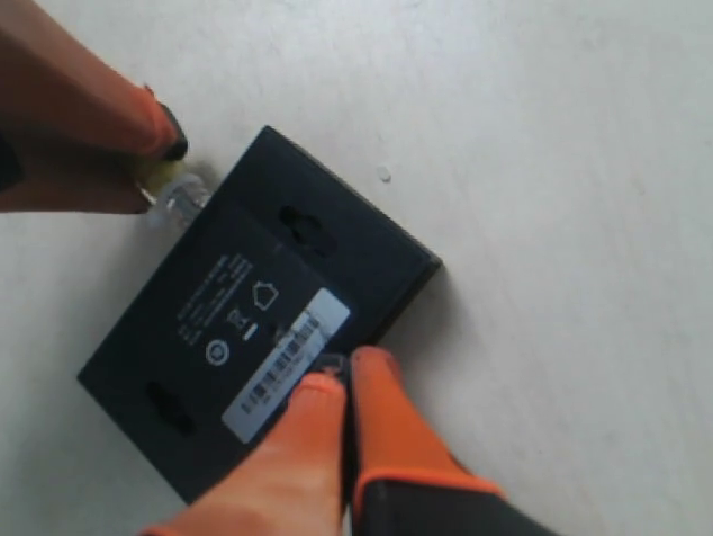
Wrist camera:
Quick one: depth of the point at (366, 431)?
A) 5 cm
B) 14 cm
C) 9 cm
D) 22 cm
C
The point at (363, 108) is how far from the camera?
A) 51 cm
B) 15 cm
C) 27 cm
B
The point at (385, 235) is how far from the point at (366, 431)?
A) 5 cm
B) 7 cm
A
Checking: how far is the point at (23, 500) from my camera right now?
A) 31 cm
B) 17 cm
B
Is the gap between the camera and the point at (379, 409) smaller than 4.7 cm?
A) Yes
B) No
B
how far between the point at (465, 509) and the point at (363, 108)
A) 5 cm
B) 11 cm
B
